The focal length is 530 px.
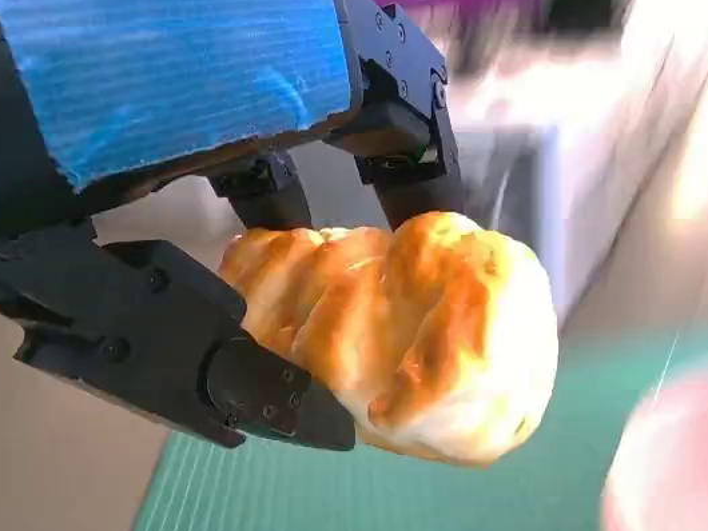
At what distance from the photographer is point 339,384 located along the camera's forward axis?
12.3 centimetres

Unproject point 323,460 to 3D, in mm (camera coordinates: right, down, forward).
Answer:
(-21, 136, 363)

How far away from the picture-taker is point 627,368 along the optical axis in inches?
15.87

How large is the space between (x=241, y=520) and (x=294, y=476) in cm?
4.4

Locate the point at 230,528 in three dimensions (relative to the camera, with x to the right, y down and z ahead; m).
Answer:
(-0.076, 0.163, 0.323)

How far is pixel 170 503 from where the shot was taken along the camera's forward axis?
13.73 inches

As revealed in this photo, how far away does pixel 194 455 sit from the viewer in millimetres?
386

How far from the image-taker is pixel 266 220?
161 millimetres

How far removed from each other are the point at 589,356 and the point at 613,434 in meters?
0.088

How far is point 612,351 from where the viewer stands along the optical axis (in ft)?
1.392

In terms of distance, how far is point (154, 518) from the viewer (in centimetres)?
33.9

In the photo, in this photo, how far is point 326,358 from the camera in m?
0.123

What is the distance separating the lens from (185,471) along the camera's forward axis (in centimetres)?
37.3

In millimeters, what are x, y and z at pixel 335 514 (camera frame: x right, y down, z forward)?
(-11, 153, 322)
